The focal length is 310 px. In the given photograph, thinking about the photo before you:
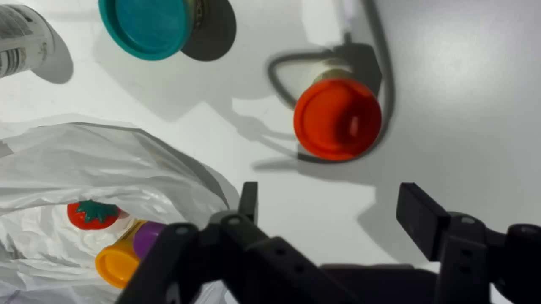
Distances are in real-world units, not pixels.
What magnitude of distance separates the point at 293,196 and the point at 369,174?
69 millimetres

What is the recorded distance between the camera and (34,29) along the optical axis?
8.92 inches

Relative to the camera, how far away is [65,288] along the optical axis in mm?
372

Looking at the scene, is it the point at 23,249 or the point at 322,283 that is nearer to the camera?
the point at 322,283

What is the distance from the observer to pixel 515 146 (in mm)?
224

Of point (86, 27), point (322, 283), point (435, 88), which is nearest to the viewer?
point (322, 283)

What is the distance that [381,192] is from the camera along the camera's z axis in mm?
263

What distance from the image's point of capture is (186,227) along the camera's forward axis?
0.370 feet

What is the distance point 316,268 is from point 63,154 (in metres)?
0.227

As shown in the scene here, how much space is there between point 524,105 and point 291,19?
6.56 inches

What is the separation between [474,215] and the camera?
0.258 meters

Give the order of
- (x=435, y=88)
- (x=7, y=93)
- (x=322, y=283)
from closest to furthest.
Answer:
1. (x=322, y=283)
2. (x=435, y=88)
3. (x=7, y=93)

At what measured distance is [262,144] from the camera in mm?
258

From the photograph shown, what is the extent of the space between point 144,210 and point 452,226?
0.203 meters

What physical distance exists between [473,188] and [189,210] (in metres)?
0.223

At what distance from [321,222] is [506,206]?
5.88 inches

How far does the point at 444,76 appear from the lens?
208 millimetres

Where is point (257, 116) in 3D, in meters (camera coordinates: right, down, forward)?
(-0.012, -0.030, 0.247)

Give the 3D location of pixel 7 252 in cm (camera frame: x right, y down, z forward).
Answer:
(-31.4, 11.7, 36.8)

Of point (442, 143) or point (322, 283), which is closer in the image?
point (322, 283)

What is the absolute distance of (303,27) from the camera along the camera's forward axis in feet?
0.684

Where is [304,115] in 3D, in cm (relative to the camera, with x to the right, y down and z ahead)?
(1.9, -2.2, 17.9)
